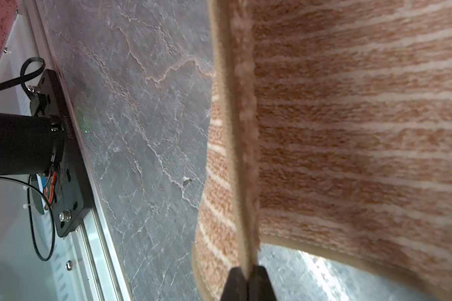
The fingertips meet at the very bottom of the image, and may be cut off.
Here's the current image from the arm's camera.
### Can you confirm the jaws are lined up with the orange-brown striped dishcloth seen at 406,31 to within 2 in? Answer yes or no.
no

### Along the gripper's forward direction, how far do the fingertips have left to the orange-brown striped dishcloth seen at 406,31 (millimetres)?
around 60 mm

